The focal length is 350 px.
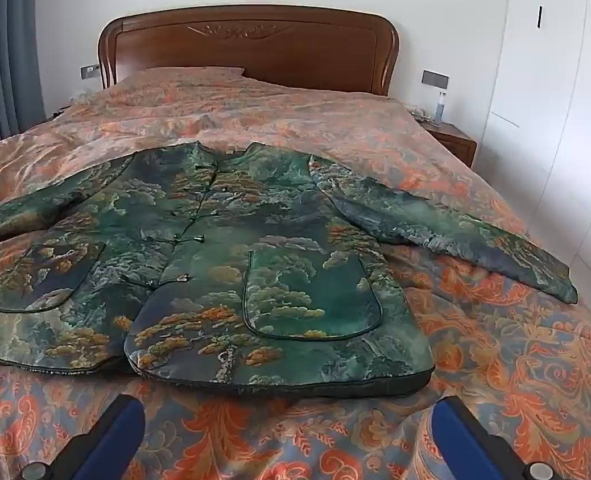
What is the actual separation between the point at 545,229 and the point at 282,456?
6.061 ft

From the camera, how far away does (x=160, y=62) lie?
1814 mm

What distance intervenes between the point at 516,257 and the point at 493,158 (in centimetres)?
186.3

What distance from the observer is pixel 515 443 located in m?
0.214

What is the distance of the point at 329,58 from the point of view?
6.150ft

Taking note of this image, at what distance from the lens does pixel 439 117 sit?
6.854ft

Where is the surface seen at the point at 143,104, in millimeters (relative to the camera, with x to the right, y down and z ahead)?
(-672, -635, 1399)

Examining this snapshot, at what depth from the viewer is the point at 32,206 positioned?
19.46 inches

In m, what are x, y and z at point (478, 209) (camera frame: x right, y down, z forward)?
(0.374, -0.074, 0.653)

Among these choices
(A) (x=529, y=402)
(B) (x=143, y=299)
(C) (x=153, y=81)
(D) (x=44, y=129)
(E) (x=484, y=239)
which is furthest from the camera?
(C) (x=153, y=81)

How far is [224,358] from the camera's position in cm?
29.0

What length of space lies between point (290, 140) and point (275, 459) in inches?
30.57

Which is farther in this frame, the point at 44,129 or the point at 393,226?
the point at 44,129

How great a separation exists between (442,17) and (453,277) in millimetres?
2120

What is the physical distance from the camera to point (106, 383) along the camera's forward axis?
274 mm

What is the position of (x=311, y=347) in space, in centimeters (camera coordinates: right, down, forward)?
(1.5, 9.9, 31.1)

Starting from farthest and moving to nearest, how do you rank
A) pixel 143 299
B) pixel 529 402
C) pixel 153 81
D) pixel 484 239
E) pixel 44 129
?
pixel 153 81 → pixel 44 129 → pixel 484 239 → pixel 143 299 → pixel 529 402

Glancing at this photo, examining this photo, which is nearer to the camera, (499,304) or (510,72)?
(499,304)

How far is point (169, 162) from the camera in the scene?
667 mm

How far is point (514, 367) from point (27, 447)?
1.695 feet

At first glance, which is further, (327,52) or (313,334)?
(327,52)

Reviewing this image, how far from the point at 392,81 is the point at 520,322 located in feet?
6.657

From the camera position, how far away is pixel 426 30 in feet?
6.044
